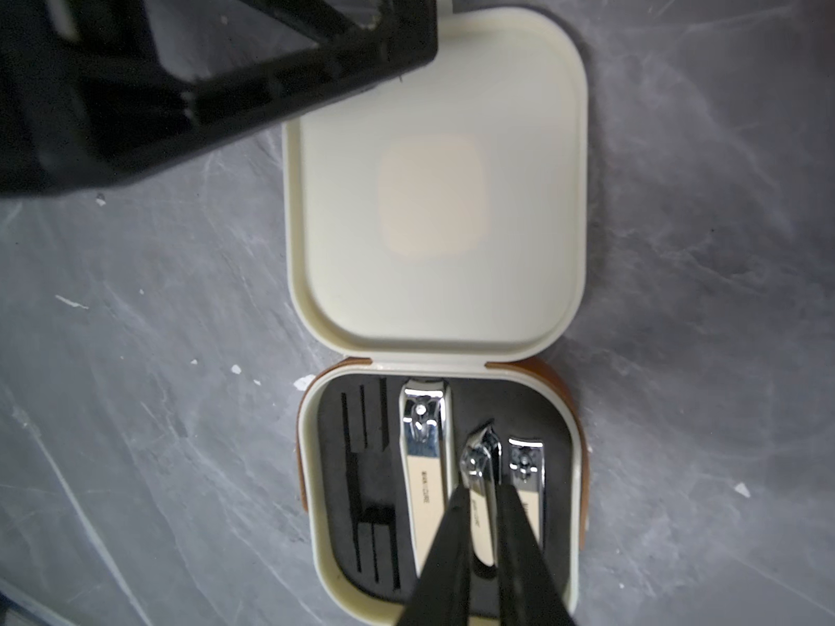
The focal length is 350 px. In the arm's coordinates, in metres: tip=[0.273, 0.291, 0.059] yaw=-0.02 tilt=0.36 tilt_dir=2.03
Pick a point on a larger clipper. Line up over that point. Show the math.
Larger clipper: at (425, 450)
Where the gripper would land: (483, 444)
Gap right in the picture ≈ -0.020 m
Gap up in the picture ≈ -0.002 m
Picture right, in the arm's axes = (cos(yaw), sin(yaw)) = (cos(-0.02), sin(-0.02)) = (1.000, -0.020)
Picture up, in the arm's axes = (-sin(yaw), cos(yaw)) = (0.020, 1.000)
Move = gap right × picture right + gap up × picture up = -0.020 × (1.000, -0.020) + (-0.002) × (0.020, 1.000) = (-0.020, -0.002) m
New position = tip + move = (0.273, 0.291) + (-0.020, -0.002) = (0.253, 0.289) m
Length of the move = √((-0.020)² + (-0.002)²) = 0.02010 m
Already lined up (within 0.02 m)? 0.02010 ≥ 0.02, so no
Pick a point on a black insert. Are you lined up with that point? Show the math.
Black insert: at (369, 476)
Where the gripper would land: (483, 444)
Gap right in the picture ≈ -0.046 m
Gap up in the picture ≈ -0.019 m
Picture right, in the arm's axes = (cos(yaw), sin(yaw)) = (cos(-0.02), sin(-0.02)) = (1.000, -0.020)
Picture up, in the arm's axes = (-sin(yaw), cos(yaw)) = (0.020, 1.000)
Move = gap right × picture right + gap up × picture up = -0.046 × (1.000, -0.020) + (-0.019) × (0.020, 1.000) = (-0.046, -0.018) m
New position = tip + move = (0.273, 0.291) + (-0.046, -0.018) = (0.227, 0.273) m
Length of the move = √((-0.046)² + (-0.018)²) = 0.049 m
Lined up (within 0.02 m)? 0.049 ≥ 0.02, so no
